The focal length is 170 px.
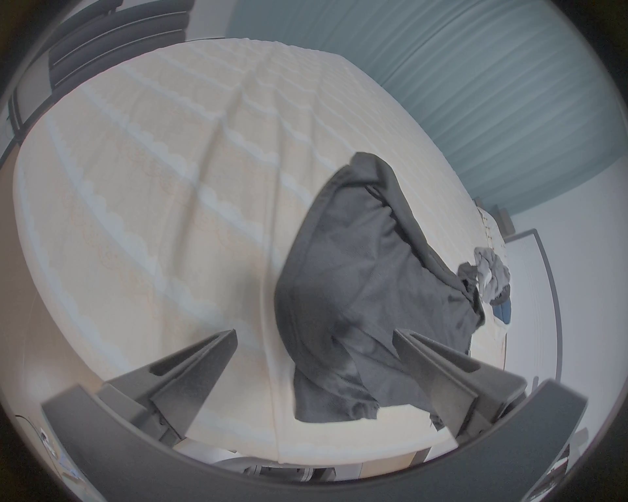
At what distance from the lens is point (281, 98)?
0.691 ft

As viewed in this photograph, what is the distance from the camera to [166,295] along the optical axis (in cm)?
9.5

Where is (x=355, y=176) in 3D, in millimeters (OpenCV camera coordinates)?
(56, -97, 209)

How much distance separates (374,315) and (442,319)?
18.8 centimetres

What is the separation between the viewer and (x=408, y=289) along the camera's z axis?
21.0 cm

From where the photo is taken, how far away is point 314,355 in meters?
0.128

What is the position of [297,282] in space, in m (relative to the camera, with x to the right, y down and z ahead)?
(-0.013, 0.028, 0.145)

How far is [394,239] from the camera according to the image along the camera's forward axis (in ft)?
0.731

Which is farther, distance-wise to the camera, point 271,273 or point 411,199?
point 411,199

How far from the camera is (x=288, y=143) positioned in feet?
0.618

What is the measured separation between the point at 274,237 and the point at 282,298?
0.054 meters

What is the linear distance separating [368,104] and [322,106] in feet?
0.920

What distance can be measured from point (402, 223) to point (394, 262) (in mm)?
66

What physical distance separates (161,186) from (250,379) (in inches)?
6.75

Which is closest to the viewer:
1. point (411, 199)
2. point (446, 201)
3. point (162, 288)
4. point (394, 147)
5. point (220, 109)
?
point (162, 288)

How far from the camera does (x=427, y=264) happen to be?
0.251 meters

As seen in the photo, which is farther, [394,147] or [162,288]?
[394,147]

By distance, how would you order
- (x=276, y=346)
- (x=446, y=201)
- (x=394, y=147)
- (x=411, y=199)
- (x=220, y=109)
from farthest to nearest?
(x=446, y=201) > (x=394, y=147) > (x=411, y=199) > (x=220, y=109) > (x=276, y=346)

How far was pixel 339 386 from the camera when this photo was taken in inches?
5.00

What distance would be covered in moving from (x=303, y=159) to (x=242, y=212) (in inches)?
4.19

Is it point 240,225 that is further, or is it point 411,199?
point 411,199

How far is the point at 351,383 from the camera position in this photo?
0.436 feet

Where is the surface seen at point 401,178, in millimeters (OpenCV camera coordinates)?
(189, -153, 318)
